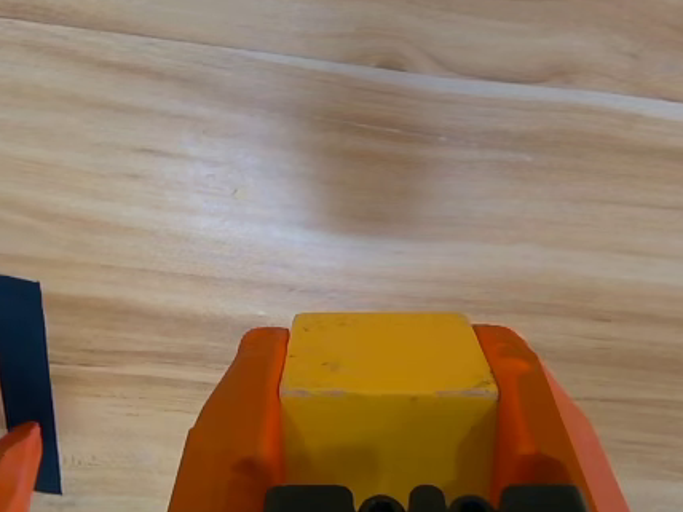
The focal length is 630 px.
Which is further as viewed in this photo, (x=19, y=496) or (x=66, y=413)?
(x=66, y=413)

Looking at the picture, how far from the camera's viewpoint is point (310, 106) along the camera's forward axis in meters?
0.207

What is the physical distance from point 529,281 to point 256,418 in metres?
0.152

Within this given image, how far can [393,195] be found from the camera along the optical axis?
0.714 ft

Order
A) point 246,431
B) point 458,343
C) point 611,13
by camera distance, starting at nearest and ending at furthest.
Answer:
point 246,431 < point 458,343 < point 611,13

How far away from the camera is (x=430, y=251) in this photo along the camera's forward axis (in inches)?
8.87

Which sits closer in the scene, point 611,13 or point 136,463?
point 611,13

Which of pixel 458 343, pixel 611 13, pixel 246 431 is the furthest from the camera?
pixel 611 13

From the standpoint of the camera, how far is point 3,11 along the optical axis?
0.645 ft

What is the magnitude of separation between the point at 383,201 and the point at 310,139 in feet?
0.107

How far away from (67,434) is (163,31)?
0.164 m

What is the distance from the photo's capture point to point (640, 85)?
8.05 inches

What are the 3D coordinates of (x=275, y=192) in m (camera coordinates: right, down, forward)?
(-0.023, -0.021, 0.217)

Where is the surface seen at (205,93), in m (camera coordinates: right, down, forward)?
(-0.043, -0.051, 0.205)

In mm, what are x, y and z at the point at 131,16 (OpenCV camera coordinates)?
(-63, -72, 197)

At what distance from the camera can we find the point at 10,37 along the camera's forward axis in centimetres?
19.9

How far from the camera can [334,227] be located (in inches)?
8.73

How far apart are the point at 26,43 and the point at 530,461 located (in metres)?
0.191

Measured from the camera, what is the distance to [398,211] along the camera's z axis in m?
0.220

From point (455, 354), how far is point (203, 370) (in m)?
0.147

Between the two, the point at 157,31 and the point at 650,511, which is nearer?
the point at 157,31

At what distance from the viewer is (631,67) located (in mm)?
202

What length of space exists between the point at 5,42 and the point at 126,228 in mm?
67
